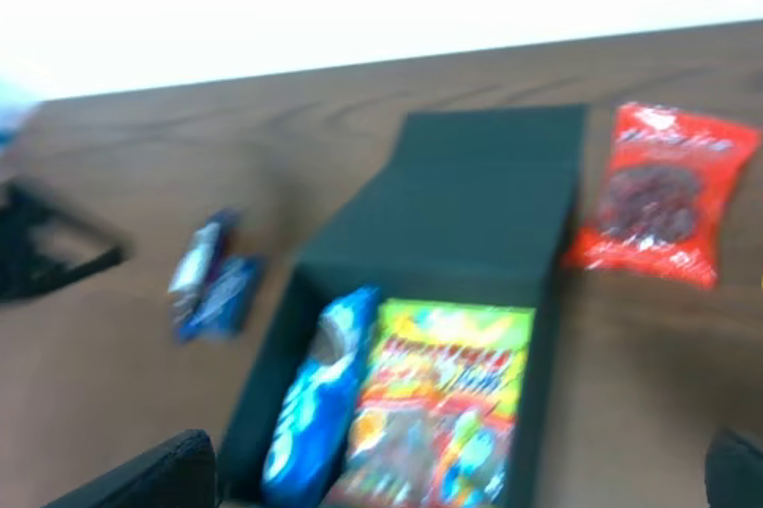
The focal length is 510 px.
**Question:** Suppose you drive the end effector forward by 16 cm. Would you still come up short of the box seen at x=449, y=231?
**Answer:** yes

**Question:** Within 3 cm, is the end effector aimed at the box?
**Answer:** no

